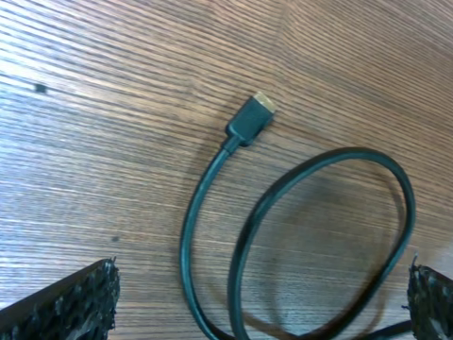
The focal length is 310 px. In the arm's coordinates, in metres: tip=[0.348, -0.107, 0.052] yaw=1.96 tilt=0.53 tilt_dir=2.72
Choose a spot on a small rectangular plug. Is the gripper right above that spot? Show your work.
Small rectangular plug: at (251, 117)
Going straight down, the gripper lands at: (215, 224)
Gap right in the picture ≈ 0.015 m
Gap up in the picture ≈ 0.053 m
Picture right, in the arm's axes = (cos(yaw), sin(yaw)) = (cos(1.96), sin(1.96)) = (-0.379, 0.925)
Picture up, in the arm's axes = (-sin(yaw), cos(yaw)) = (-0.925, -0.379)
Move = gap right * picture right + gap up * picture up = 0.015 * (-0.379, 0.925) + 0.053 * (-0.925, -0.379) = (-0.055, -0.006) m
Target = tip + move = (0.348, -0.107) + (-0.055, -0.006) = (0.293, -0.113) m
Length of the move = sqrt((-0.055)^2 + (-0.006)^2) = 0.055 m
Lined up (within 0.02 m)? 0.055 >= 0.02, so no
